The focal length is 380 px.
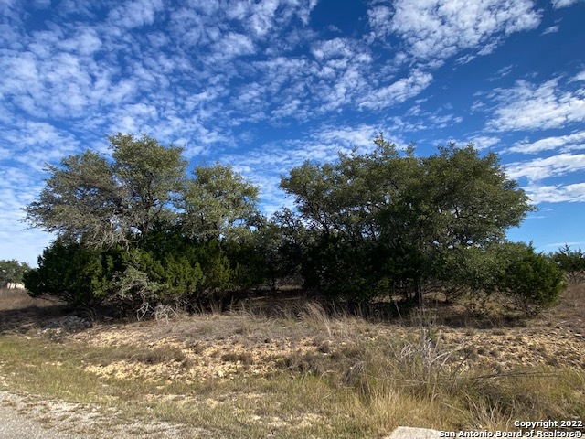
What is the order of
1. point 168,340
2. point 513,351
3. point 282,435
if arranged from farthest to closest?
point 168,340, point 513,351, point 282,435

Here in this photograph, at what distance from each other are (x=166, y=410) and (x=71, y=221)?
39.9 feet

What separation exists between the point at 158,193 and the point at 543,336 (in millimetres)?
15639

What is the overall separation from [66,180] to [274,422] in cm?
1536

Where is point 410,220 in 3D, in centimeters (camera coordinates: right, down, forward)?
(472, 5, 1527)

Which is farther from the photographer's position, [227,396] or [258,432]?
[227,396]

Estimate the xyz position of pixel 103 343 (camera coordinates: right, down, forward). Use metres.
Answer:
(-6.81, 4.47, 13.84)

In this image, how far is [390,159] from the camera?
1719 cm

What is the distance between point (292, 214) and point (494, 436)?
16.7m

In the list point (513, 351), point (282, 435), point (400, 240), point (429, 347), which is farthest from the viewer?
point (400, 240)

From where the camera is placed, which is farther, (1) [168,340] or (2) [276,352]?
(1) [168,340]

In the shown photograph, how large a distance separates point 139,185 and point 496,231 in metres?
15.0

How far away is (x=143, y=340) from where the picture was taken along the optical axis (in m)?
13.5

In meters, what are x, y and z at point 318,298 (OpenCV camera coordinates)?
(1.24, 3.77, 18.30)

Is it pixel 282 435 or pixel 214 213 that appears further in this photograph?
pixel 214 213

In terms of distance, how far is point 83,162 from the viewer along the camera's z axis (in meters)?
17.5

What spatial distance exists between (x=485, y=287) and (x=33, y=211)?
1897 cm

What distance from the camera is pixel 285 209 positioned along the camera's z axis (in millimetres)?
20891

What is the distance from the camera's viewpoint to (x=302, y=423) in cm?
547

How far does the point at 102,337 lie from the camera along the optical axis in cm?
1477

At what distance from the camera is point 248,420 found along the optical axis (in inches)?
224

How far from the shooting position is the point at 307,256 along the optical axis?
19594 millimetres

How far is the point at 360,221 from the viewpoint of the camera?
17.6 meters
